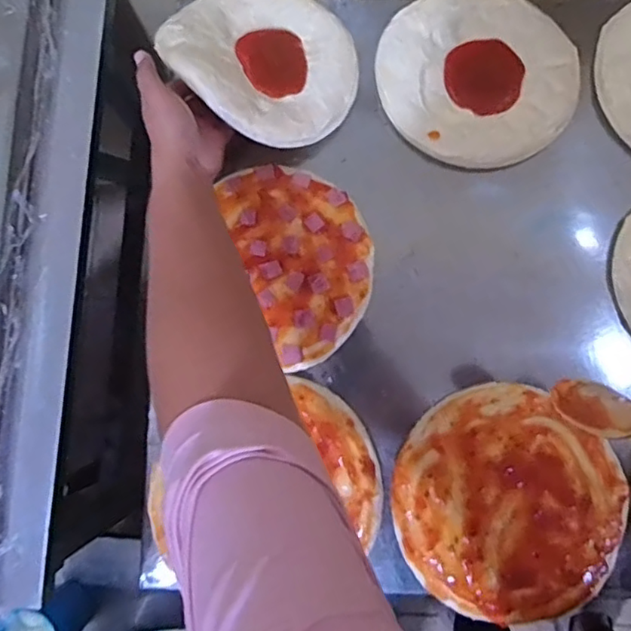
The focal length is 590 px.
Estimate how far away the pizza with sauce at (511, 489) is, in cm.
52.7
